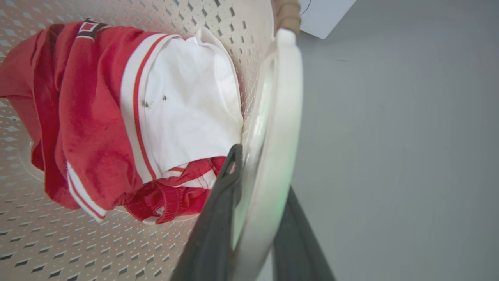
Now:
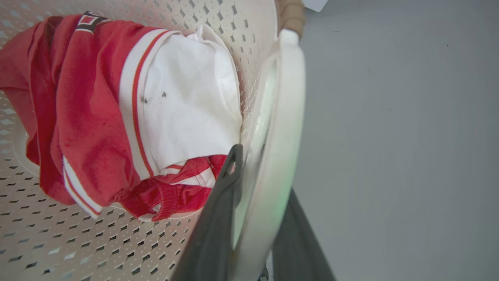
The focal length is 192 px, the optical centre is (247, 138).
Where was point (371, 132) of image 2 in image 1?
[389, 181]
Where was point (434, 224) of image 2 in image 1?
out of view
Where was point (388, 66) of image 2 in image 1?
[410, 103]
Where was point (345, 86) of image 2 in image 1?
[359, 124]
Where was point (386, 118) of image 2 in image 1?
[408, 163]
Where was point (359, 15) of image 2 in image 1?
[377, 43]
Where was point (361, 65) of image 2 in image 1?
[379, 100]
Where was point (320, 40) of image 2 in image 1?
[332, 70]
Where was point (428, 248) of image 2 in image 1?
out of view
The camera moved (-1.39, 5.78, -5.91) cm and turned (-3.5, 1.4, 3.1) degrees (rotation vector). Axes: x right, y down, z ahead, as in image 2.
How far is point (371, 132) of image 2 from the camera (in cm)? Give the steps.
Same point in image 1: (389, 181)
Lens distortion: small
Corrected for the turn = (389, 181) rotated by (3.5, -1.4, -3.1) degrees = (382, 161)
Parallax in y = 161 − 132 = 29 px
Pixels from centre = 161 − 138 = 23 px
Depth = (focal length × move down − pixels from centre × move ahead) ÷ parallax = (192 × 5.78 − 23 × (-5.91)) ÷ 29 = (1109.76 − (-135.93)) ÷ 29 = 1245.69 ÷ 29 = 43.0 cm
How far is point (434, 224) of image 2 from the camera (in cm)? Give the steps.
Same point in image 1: out of view, so can't triangulate
Estimated depth ≈ 40.6 cm
